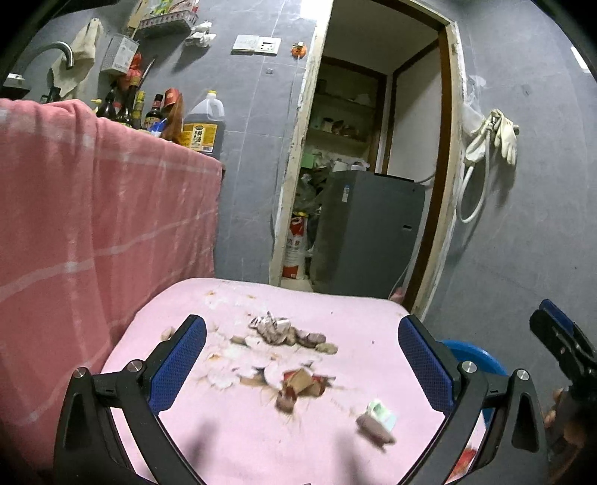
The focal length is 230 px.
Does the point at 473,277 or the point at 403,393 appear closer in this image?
the point at 403,393

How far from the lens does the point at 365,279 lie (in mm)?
1312

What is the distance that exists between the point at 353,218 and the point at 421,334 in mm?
1152

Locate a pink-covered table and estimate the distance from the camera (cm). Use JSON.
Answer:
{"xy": [336, 310], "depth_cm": 39.5}

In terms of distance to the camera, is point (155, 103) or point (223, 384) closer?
point (223, 384)

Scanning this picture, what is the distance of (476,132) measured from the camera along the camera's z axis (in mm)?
656

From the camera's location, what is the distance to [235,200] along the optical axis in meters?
0.750

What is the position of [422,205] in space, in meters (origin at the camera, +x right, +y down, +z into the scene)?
(0.757, -0.284, 1.256)

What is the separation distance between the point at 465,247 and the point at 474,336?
414mm

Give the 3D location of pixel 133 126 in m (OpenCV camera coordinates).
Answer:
(-0.524, -0.392, 0.495)

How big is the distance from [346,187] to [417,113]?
926 millimetres

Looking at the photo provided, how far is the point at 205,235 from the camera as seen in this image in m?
0.585

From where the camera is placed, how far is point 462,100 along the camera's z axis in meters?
0.694

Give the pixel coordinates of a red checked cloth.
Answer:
[93, 231]

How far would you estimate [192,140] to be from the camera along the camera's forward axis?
594 millimetres

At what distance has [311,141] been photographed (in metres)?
1.919

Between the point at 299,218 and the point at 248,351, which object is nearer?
the point at 248,351

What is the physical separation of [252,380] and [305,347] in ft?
0.319

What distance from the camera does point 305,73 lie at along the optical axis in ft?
2.137

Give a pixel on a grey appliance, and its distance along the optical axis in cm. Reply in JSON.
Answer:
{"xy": [368, 231], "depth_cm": 122.8}

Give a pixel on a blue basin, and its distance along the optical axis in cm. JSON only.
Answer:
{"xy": [472, 354], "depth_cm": 40.7}
